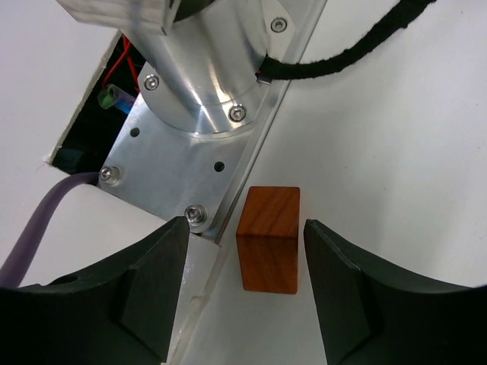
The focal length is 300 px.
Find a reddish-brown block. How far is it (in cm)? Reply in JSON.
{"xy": [268, 231], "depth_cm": 14.2}
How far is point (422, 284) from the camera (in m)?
0.072
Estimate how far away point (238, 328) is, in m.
0.161
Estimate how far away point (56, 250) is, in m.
0.184
